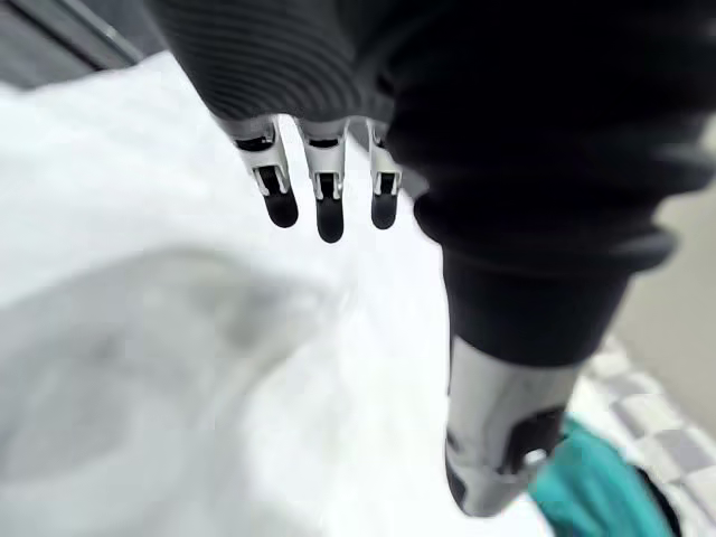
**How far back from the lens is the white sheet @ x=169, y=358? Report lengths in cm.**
15.8 cm

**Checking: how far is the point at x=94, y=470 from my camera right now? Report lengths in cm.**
12.4 cm

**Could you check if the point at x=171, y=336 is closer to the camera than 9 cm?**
no

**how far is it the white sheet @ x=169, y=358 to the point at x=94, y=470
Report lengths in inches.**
1.9 in

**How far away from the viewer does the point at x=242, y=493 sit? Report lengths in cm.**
13.6 cm

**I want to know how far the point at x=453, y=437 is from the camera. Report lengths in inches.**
2.9 in

